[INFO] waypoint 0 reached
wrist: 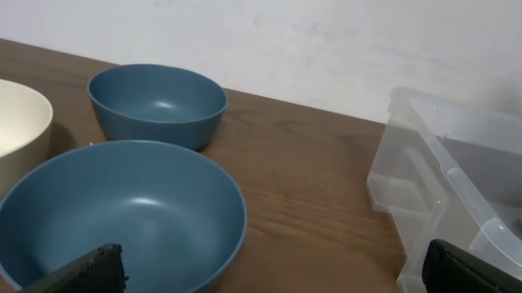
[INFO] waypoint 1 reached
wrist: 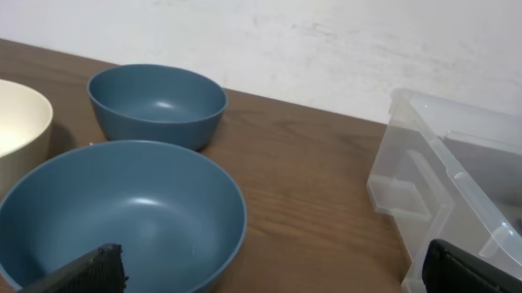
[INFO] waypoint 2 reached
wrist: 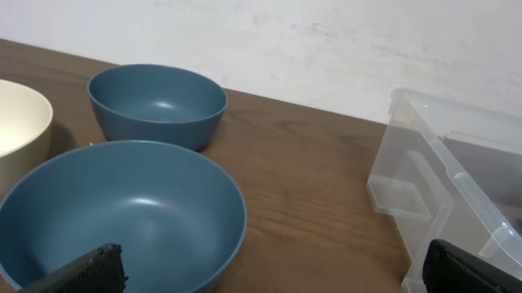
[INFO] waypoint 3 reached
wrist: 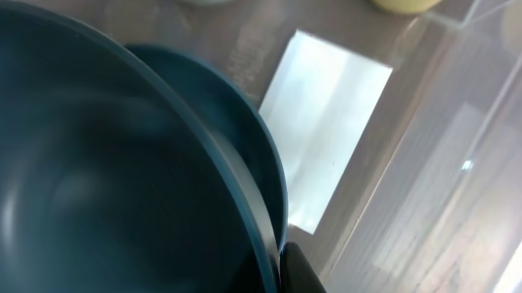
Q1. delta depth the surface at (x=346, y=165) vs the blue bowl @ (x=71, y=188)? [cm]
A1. 7.3

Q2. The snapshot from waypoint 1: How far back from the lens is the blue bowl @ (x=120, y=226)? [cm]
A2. 28.9

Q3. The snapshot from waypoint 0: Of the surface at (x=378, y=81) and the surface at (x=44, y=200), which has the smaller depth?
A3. surface at (x=44, y=200)

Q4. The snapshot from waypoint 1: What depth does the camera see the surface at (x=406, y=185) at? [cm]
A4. 33.7

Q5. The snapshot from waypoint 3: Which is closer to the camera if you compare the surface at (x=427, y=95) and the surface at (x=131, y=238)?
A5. surface at (x=131, y=238)

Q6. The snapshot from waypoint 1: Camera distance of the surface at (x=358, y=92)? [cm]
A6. 59.2

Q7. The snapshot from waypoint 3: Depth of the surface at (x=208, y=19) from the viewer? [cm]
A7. 23.8

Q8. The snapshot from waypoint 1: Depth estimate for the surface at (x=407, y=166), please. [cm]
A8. 33.2

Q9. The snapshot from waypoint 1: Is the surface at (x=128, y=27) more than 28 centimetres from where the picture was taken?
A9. yes

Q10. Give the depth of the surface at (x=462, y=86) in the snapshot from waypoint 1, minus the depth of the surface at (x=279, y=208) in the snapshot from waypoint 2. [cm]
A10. 21.4

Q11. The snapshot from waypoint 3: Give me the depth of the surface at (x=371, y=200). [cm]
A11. 21.6

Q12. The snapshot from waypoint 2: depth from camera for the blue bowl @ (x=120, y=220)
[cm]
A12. 29.5

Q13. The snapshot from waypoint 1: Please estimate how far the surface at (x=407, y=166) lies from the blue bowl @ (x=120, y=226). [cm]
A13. 29.2

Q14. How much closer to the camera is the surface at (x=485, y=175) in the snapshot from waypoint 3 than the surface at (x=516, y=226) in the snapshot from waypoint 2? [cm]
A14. 20.5

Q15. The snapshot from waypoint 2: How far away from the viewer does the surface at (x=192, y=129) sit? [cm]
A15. 36.4

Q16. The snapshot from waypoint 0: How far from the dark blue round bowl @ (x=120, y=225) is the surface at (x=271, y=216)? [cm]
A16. 14.8

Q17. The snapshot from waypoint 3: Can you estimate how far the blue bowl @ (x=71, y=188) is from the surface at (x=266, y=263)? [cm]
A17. 11.5

